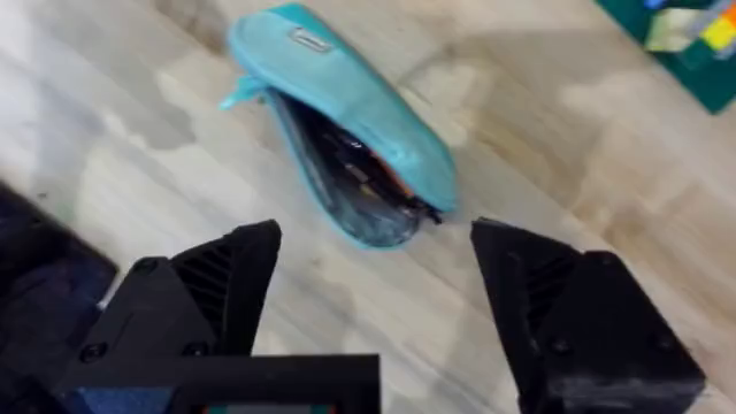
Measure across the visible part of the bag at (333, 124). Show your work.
Actual size ≈ 22.2 cm
Endpoints: (235, 23), (422, 216)
Size in pixels = √((422 - 235)² + (216 - 23)²) = 269 px
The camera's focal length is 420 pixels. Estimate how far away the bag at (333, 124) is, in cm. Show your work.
Depth = focal length × actual size / size in pixels = 420 × 22.2 / 269 = 34.7 cm
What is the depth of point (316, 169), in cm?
33.5
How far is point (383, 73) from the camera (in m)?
0.388
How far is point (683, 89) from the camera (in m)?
0.350
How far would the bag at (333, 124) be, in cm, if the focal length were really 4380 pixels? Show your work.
Depth = focal length × actual size / size in pixels = 4380 × 22.2 / 269 = 361.5 cm
